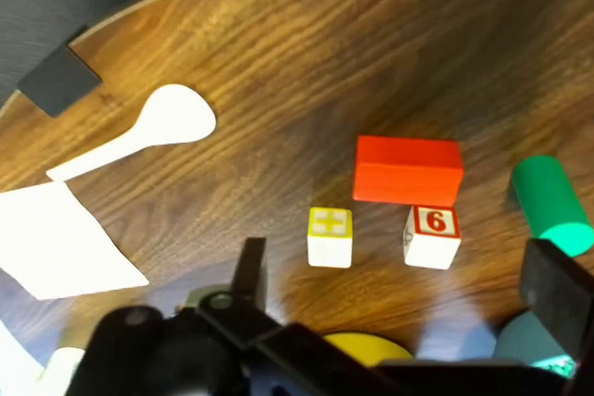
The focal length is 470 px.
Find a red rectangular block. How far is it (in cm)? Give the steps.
Position in the image: (407, 167)
Opposite edges: (355, 168), (462, 174)
Size in pixels = √((462 − 355)² + (174 − 168)²) = 107 px
True size ≈ 6.0 cm
Distance from the camera = focal length × true size / size in pixels = 470 × 6.0 / 107 = 26.4 cm
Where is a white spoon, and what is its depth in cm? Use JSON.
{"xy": [178, 121], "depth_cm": 28.4}
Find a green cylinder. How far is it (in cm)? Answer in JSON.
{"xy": [551, 208], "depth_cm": 25.5}
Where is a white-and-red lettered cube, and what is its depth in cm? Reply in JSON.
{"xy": [431, 231], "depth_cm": 30.6}
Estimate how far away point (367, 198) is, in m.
0.285
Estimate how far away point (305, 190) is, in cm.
32.5
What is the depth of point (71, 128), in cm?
30.8
